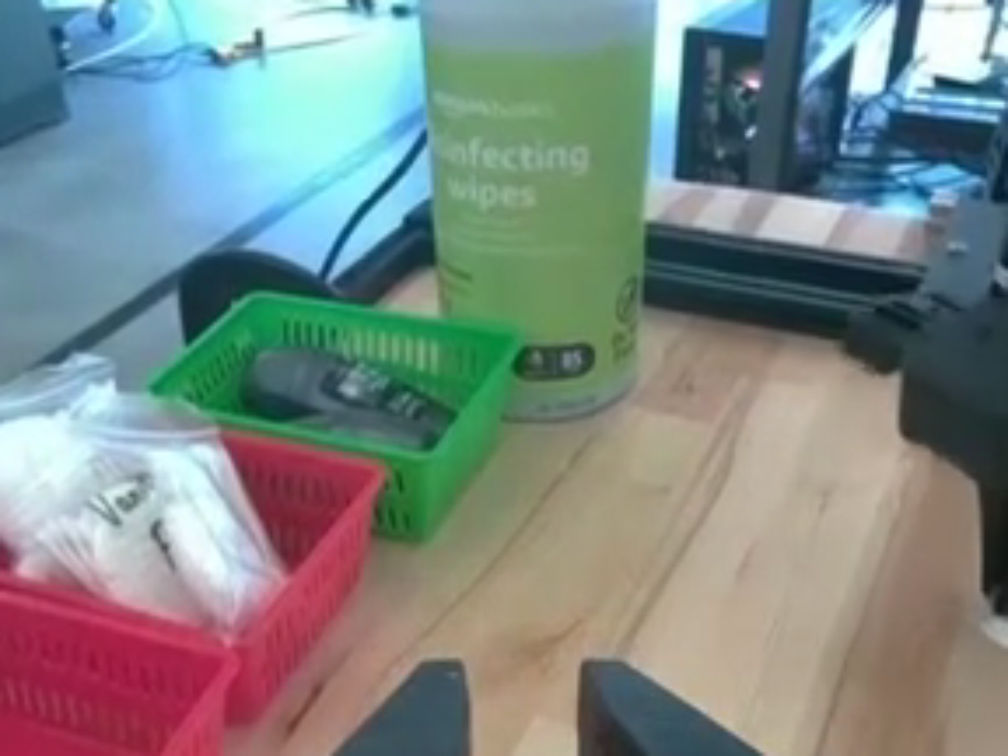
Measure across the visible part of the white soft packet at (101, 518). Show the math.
Actual size ≈ 9.1 cm
Opposite edges: (15, 564), (226, 454)
Size in pixels = √((226 - 15)² + (564 - 454)²) = 238 px
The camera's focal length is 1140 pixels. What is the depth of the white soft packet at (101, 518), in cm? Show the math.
Depth = focal length · actual size / size in pixels = 1140 · 9.1 / 238 = 43.6 cm
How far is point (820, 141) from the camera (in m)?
2.592
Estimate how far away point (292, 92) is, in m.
3.812
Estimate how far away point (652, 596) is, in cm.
47.1
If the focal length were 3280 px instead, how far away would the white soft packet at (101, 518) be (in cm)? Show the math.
Depth = focal length · actual size / size in pixels = 3280 · 9.1 / 238 = 125.4 cm
